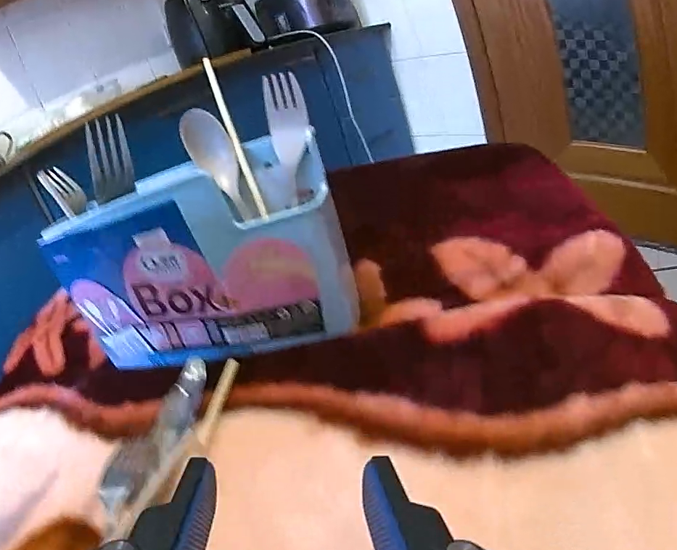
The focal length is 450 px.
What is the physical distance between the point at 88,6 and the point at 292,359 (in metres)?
1.457

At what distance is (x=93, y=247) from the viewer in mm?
232

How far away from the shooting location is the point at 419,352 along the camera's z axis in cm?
22.6

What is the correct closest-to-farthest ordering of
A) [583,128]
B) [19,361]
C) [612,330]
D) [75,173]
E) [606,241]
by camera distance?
1. [612,330]
2. [606,241]
3. [19,361]
4. [75,173]
5. [583,128]

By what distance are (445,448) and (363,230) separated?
0.759ft

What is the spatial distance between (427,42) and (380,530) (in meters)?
1.566

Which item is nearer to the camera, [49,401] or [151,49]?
[49,401]

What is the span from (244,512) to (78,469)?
0.405 feet

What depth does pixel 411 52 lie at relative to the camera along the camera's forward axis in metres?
1.417

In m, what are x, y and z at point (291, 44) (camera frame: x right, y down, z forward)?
(-0.107, -0.631, 1.090)

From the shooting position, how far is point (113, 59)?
118.4 centimetres

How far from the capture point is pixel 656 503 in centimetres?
11.9

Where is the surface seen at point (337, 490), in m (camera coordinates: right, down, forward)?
(0.001, 0.088, 0.167)

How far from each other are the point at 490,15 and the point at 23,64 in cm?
139.1

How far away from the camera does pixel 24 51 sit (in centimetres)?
95.3

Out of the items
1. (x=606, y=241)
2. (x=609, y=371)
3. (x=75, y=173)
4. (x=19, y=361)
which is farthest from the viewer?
(x=75, y=173)

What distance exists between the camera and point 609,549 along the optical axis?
4.42 inches

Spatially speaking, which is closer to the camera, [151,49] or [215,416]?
[215,416]

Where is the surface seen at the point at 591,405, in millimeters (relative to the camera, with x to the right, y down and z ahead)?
(114, 51, 168)

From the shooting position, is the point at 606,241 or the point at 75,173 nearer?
the point at 606,241

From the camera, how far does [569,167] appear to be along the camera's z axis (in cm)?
130.5

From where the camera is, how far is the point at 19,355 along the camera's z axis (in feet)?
1.269

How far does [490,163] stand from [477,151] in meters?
0.053
